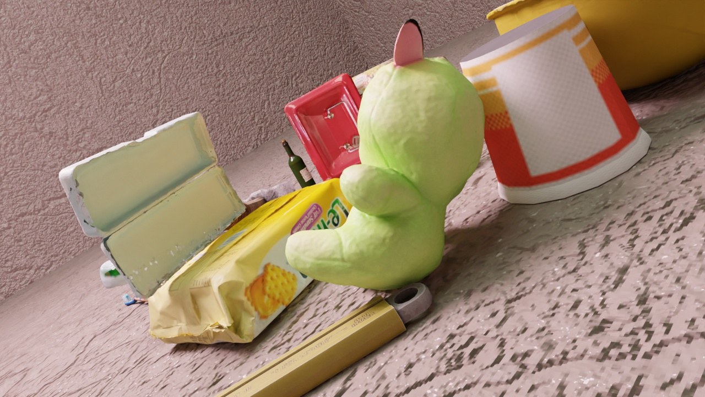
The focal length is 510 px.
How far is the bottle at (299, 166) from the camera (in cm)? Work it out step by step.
Endpoints: (283, 139), (309, 186)
Real size ≈ 8.8 cm
Size in pixels = √((309 - 283)² + (186 - 139)²) = 54 px
Distance from the camera = focal length × real size / size in pixels = 510 × 8.8 / 54 = 83.1 cm
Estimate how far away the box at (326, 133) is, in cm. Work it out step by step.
Endpoints: (314, 88), (356, 164)
Real size ≈ 14.7 cm
Size in pixels = √((356 - 314)² + (164 - 88)²) = 87 px
Distance from the camera = focal length × real size / size in pixels = 510 × 14.7 / 87 = 86.2 cm
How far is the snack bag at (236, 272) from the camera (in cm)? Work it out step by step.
Endpoints: (151, 335), (339, 179)
Real size ≈ 25.9 cm
Size in pixels = √((339 - 151)² + (335 - 179)²) = 244 px
Distance from the camera = focal length × real size / size in pixels = 510 × 25.9 / 244 = 54.1 cm
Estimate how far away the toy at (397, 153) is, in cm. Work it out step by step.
Endpoints: (418, 23), (292, 267)
Real size ≈ 20.5 cm
Size in pixels = √((418 - 292)² + (267 - 23)²) = 275 px
Distance from the camera = focal length × real size / size in pixels = 510 × 20.5 / 275 = 38.0 cm
